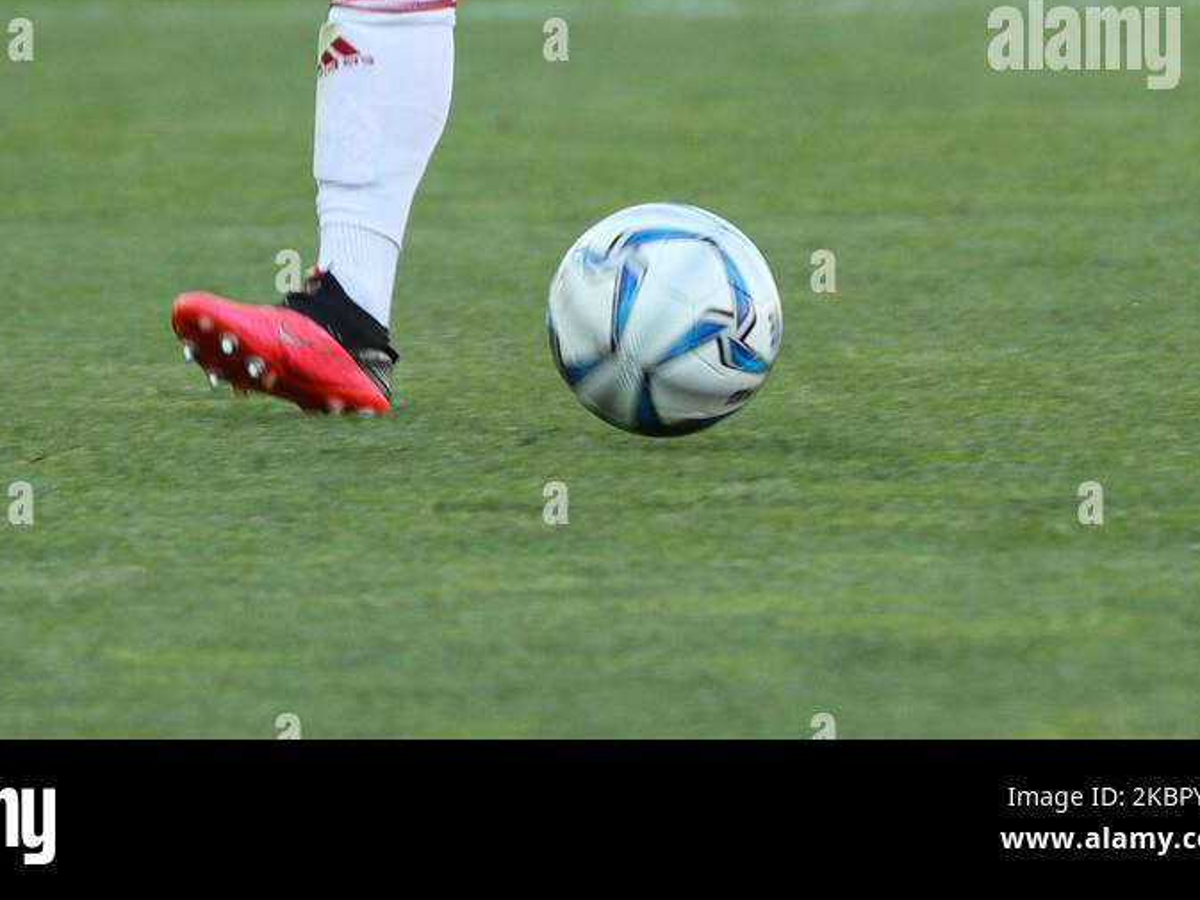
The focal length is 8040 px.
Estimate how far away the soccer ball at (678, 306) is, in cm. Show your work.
Opposite edges: (545, 321), (784, 321)
True size ≈ 23.1 cm
Apparent size = 784 − 545 = 239 px
Distance = focal length × true size / apparent size = 8040 × 23.1 / 239 = 777.1 cm
